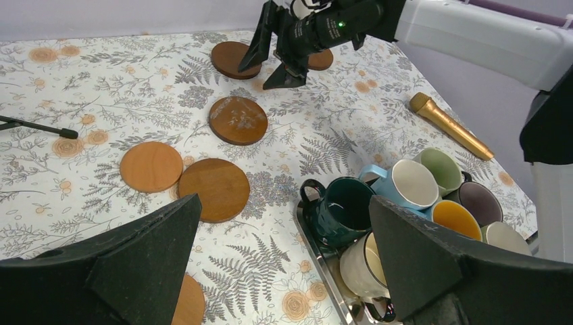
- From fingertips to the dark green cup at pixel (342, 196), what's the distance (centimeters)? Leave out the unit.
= 34.0
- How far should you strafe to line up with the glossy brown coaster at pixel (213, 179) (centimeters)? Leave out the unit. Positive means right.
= -11.6
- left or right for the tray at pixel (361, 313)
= right
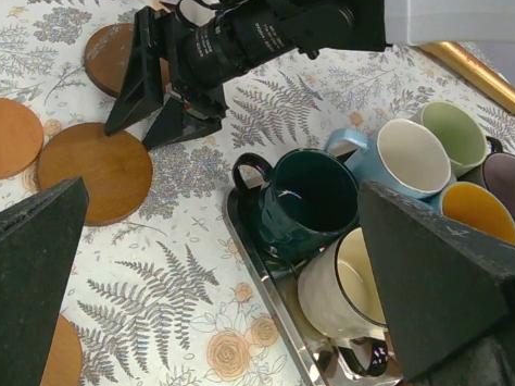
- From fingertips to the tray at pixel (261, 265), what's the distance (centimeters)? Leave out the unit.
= 32.9
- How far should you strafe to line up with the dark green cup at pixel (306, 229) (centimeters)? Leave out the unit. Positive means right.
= +7.1
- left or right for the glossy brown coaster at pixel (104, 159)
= left
